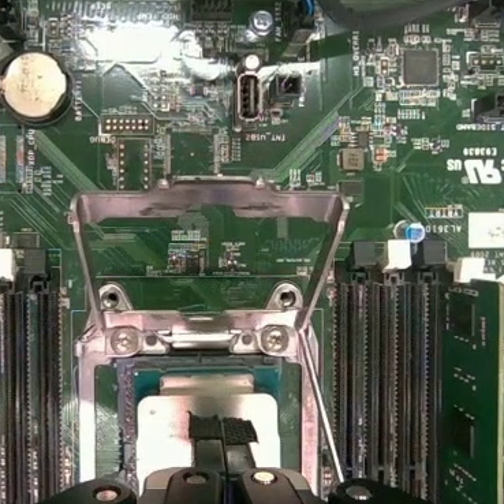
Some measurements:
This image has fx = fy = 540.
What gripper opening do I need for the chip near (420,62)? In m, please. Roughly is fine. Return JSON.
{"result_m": 0.01}
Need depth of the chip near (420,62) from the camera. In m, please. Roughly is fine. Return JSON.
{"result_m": 0.18}
